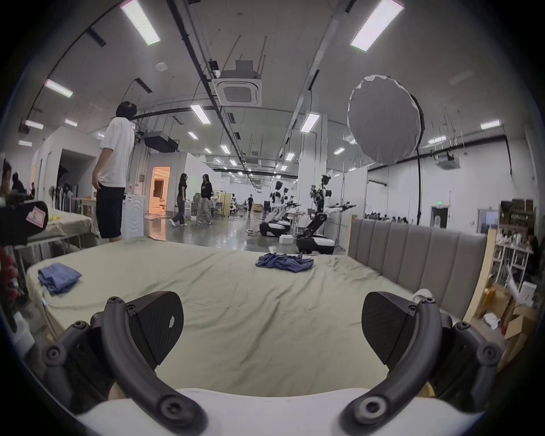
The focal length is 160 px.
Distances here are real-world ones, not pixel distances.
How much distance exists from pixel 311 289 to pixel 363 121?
1531 mm

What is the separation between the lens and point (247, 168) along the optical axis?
8352mm

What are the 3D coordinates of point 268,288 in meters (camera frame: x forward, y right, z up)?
(0.693, -0.018, -0.318)

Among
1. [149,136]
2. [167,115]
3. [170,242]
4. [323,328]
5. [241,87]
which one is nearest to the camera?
[323,328]

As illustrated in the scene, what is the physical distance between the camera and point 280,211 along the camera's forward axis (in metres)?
4.556

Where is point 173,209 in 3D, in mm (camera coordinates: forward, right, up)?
(6731, -4687, 413)

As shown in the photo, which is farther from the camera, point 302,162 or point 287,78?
point 302,162

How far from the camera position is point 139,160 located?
5.717m

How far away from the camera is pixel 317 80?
407.3 cm

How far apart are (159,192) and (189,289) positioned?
8335mm

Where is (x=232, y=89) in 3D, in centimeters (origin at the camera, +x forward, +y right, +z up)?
(270.6, -85.4, 278.4)

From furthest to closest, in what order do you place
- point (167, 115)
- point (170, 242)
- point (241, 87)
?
point (167, 115), point (241, 87), point (170, 242)

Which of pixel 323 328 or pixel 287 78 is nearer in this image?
pixel 323 328

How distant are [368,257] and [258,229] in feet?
13.670

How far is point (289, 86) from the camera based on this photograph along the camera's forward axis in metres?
4.626

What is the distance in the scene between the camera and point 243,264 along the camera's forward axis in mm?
953

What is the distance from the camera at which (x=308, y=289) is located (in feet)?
2.293

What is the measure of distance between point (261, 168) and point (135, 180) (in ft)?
21.406

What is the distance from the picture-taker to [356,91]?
1090 mm

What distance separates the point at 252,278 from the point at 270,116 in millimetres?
7835

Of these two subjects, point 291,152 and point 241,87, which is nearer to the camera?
point 241,87

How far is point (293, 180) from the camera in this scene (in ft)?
26.509

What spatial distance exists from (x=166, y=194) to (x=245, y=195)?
4064 millimetres
